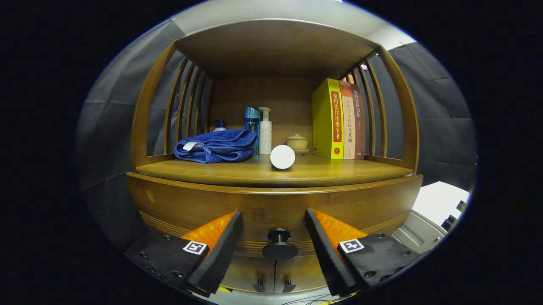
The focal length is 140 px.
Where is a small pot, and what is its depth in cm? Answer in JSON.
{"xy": [297, 141], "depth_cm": 43.7}
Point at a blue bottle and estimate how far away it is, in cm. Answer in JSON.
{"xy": [251, 111], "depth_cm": 43.9}
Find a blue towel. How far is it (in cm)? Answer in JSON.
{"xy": [227, 145], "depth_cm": 27.8}
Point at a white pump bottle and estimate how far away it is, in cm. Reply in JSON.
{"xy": [264, 134], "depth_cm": 47.2}
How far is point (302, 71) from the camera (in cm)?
45.5
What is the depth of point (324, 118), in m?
0.400
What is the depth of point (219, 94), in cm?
51.0
